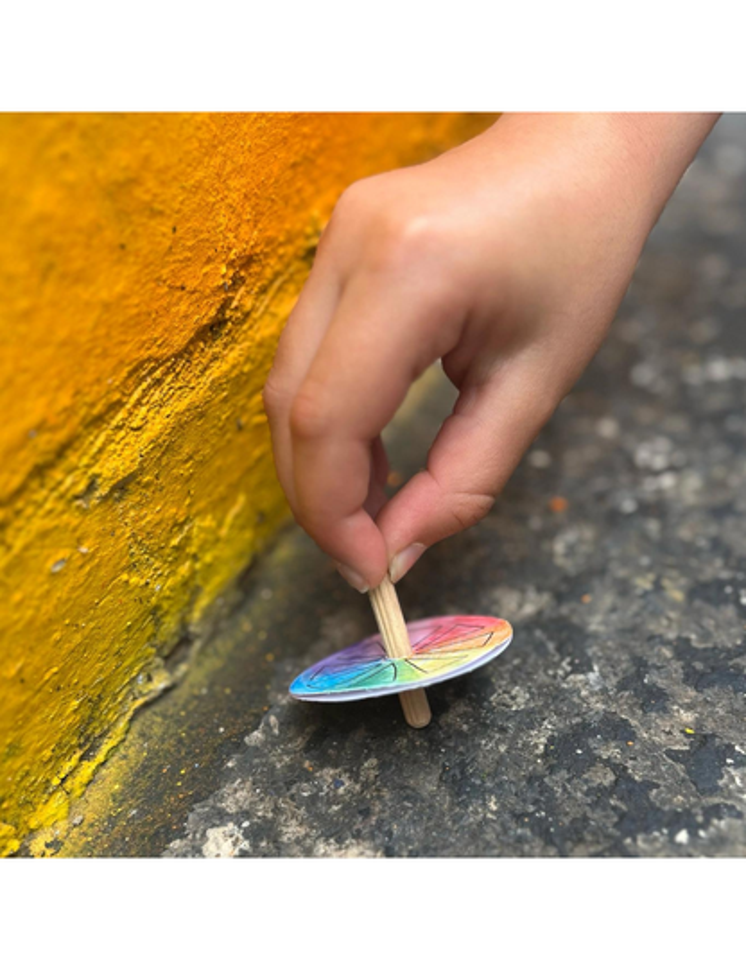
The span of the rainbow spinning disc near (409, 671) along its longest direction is 0.06m.
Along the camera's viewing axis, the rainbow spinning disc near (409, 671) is 0.33m out.
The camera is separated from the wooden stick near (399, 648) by 0.35m.
